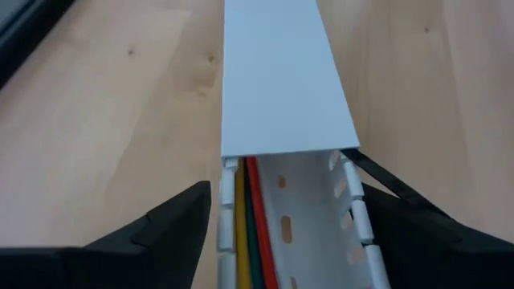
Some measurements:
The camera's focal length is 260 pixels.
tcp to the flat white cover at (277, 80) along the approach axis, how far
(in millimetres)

~17 mm

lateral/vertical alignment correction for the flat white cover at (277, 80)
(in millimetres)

Left by 2 mm and up by 44 mm

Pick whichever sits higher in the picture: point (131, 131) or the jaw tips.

Point (131, 131)

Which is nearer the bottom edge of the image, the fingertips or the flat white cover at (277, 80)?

The fingertips

